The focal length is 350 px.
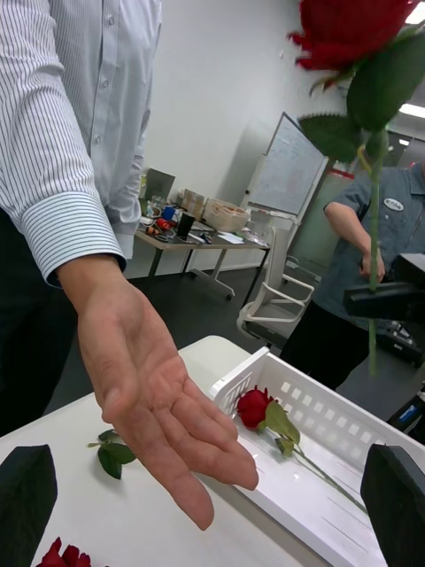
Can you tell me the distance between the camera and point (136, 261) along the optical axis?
298.1 centimetres

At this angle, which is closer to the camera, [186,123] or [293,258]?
[186,123]

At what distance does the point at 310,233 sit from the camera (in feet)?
17.079

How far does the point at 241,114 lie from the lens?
308.8cm

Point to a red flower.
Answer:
(341, 30)

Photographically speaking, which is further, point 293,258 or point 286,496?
point 293,258

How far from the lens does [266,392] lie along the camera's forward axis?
683 mm

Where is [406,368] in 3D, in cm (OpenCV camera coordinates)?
(206.1, 88.8, 361.9)

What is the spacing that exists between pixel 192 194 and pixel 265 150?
1.244m

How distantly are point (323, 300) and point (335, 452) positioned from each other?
76.6 cm

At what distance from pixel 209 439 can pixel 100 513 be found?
0.276m

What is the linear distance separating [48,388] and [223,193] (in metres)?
2.851

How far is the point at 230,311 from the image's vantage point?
3.314m

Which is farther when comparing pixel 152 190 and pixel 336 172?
pixel 336 172

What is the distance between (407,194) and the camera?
1174mm

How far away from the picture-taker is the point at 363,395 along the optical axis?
269.2 centimetres

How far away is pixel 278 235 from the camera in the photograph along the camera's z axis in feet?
7.101

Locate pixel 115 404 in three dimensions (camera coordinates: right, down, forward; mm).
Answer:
(-57, 73, 209)
